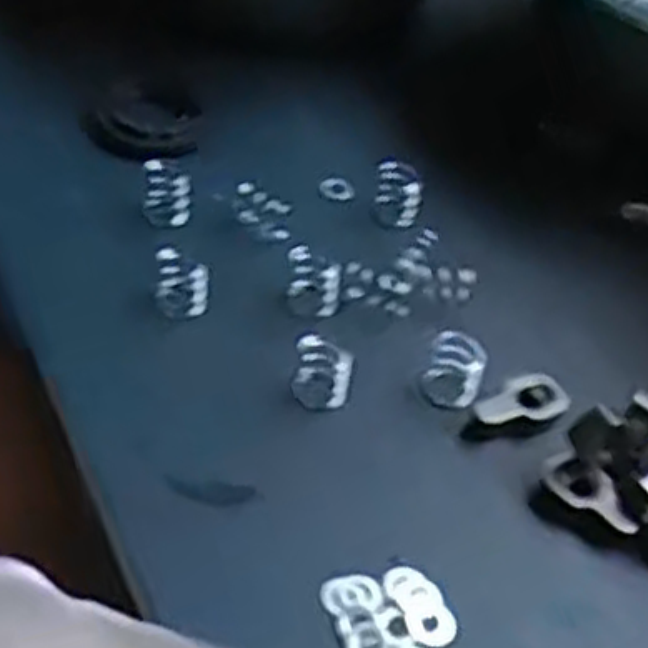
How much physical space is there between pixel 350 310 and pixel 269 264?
0.113ft

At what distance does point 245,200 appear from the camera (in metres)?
0.414

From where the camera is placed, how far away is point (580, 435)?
34.8cm

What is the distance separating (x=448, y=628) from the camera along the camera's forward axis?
1.032 ft

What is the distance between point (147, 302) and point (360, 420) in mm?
88

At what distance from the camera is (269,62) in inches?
19.00

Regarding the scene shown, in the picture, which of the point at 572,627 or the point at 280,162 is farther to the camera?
the point at 280,162

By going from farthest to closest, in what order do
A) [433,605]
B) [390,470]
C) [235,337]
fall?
[235,337], [390,470], [433,605]

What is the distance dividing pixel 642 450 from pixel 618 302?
0.089 metres

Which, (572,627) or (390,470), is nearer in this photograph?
(572,627)

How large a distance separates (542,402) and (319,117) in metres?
0.154

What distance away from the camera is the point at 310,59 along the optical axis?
0.479 meters

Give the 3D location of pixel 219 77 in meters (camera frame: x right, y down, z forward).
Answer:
(-0.044, -0.103, 0.481)

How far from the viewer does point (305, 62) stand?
18.88 inches

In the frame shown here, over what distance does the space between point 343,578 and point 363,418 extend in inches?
2.34

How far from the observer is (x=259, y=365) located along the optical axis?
15.03 inches

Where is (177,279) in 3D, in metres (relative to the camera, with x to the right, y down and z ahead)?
(-0.048, -0.015, 0.379)

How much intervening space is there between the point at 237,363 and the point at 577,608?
0.428ft

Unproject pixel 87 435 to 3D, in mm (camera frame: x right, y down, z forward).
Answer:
(-72, 34, 353)

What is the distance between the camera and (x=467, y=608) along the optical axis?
0.319m

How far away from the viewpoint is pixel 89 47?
48.0cm

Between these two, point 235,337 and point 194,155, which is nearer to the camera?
point 235,337

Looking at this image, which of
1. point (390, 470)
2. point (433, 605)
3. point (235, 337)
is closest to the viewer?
point (433, 605)
